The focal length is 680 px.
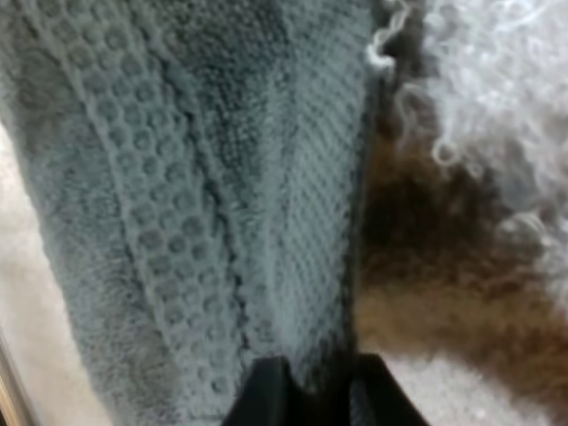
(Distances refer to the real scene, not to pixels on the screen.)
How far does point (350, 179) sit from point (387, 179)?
0.080 ft

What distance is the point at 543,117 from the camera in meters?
0.097

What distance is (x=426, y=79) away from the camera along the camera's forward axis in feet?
0.367

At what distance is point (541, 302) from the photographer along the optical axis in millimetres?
107

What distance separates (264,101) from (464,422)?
73mm

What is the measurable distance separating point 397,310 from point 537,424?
3.3 cm

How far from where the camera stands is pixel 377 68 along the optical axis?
0.103m

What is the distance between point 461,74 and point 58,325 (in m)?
0.328

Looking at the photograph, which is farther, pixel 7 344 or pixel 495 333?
pixel 7 344

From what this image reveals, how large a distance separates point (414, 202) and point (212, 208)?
0.129ft

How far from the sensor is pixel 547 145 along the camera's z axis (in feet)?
0.323

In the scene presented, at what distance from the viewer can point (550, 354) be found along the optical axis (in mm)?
110

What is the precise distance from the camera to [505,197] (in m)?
0.107

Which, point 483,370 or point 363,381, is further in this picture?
point 483,370

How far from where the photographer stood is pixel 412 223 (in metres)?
0.124

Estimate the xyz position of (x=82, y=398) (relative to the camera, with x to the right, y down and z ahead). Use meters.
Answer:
(-0.120, 0.110, 0.405)

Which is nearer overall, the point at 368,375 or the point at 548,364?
the point at 368,375

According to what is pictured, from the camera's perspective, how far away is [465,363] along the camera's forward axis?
0.126m

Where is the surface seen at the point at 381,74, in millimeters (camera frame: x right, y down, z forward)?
(14, -21, 103)

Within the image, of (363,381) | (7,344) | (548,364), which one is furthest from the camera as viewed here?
(7,344)

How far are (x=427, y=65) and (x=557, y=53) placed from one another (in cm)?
2.3

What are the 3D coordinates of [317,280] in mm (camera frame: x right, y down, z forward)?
(5, 10, 102)

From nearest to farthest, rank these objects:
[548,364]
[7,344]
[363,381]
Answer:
[363,381] → [548,364] → [7,344]
